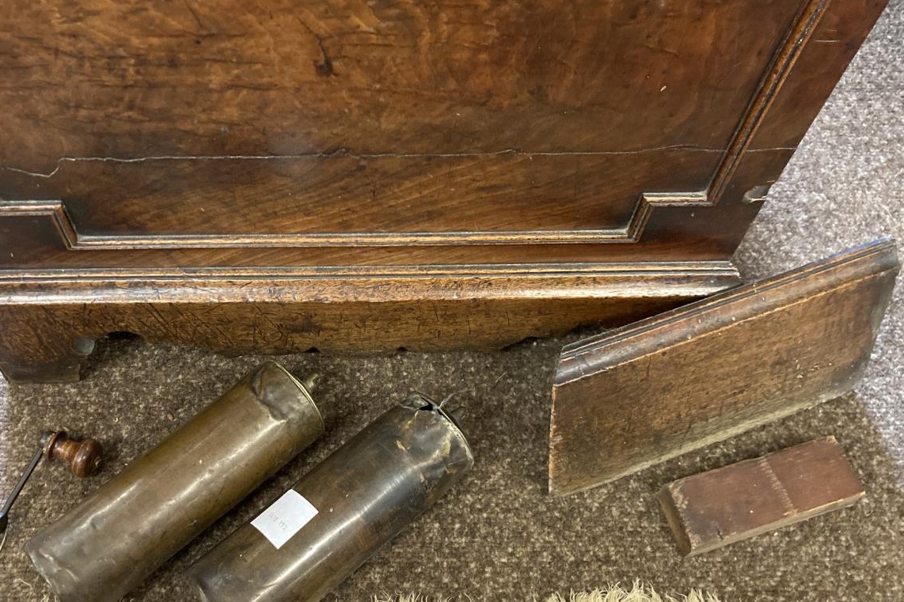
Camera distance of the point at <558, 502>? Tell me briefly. Looking through the camera, the point at <558, 502> is about 80 cm away.
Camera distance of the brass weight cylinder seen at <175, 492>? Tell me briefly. Looking through the camera, the brass weight cylinder seen at <175, 492> is about 74 cm away.
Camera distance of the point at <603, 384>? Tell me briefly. Looking through the camera, the point at <603, 384> is about 75 cm away.
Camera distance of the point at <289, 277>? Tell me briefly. Looking through the camera, the point at <289, 277> is about 77 cm away.
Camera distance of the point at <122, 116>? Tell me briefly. Looking through the camera, the point at <122, 116> is about 67 cm away.
